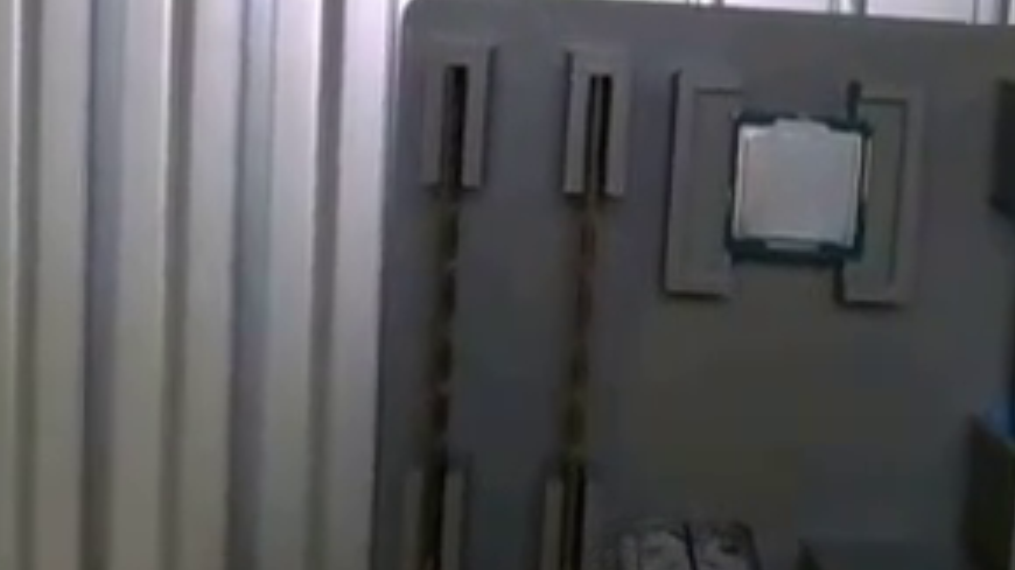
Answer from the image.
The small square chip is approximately 0.033 metres in width.
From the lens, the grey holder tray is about 0.380 metres away.
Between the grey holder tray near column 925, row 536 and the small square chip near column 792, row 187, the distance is 0.107 metres.
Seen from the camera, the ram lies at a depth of 0.367 metres.
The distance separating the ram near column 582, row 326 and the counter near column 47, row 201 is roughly 0.147 metres.
